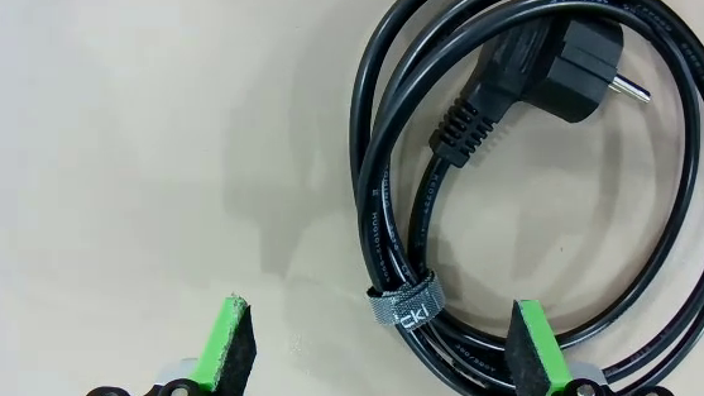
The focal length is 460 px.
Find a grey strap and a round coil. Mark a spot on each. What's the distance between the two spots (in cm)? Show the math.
Grey strap: at (402, 309), depth ≈ 14.3 cm
Round coil: at (374, 176), depth ≈ 13.4 cm
Gap across the image ≈ 4.3 cm
Depth gap = 14.3 - 13.4 = 0.9 cm
Total distance = √(gap across the image² + depth gap²) = √(4.3² + 0.9²) = 4.4 cm
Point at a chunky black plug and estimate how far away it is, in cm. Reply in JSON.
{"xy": [575, 57], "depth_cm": 11.6}
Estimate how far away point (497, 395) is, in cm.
15.6
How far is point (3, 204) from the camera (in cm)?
16.5
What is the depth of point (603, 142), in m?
0.151
